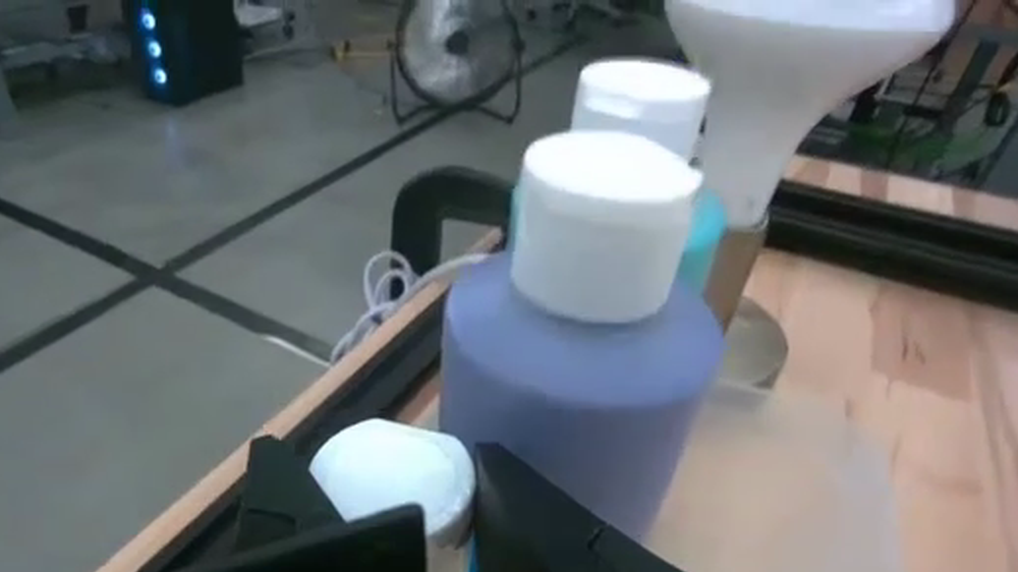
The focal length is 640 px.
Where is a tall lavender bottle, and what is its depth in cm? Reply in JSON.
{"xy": [580, 343], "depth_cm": 10.0}
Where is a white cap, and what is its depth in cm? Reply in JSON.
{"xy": [606, 193], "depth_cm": 8.8}
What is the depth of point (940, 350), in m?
0.33
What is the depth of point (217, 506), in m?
0.23
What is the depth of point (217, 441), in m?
1.39
